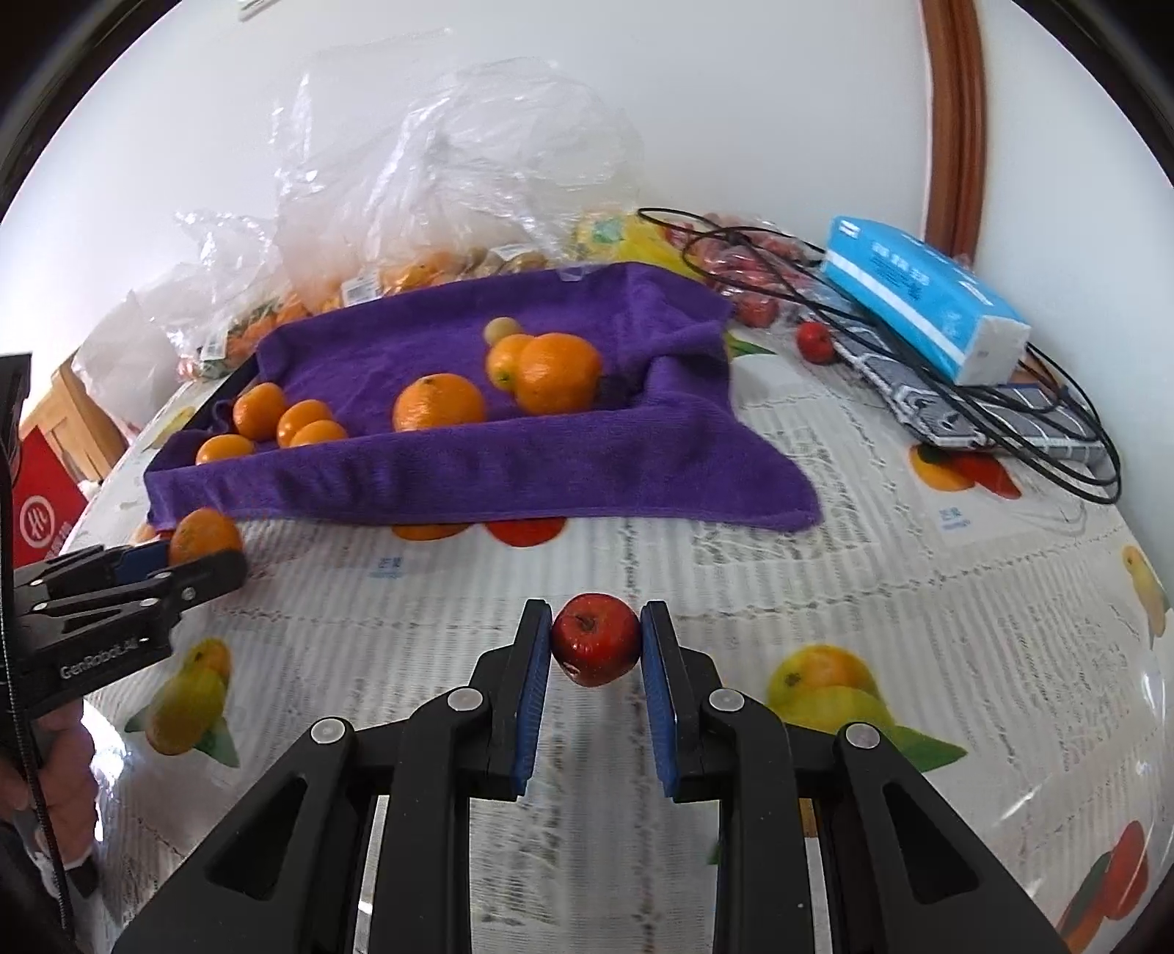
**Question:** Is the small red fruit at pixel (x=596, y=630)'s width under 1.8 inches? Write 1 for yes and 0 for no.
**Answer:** 1

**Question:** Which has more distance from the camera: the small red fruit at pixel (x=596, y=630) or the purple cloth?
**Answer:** The purple cloth

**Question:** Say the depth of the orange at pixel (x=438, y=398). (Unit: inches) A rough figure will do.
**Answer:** About 7 inches

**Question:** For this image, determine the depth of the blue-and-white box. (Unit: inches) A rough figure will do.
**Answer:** About 7 inches

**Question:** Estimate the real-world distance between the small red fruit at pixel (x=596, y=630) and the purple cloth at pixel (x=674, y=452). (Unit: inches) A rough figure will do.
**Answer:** About 3 inches

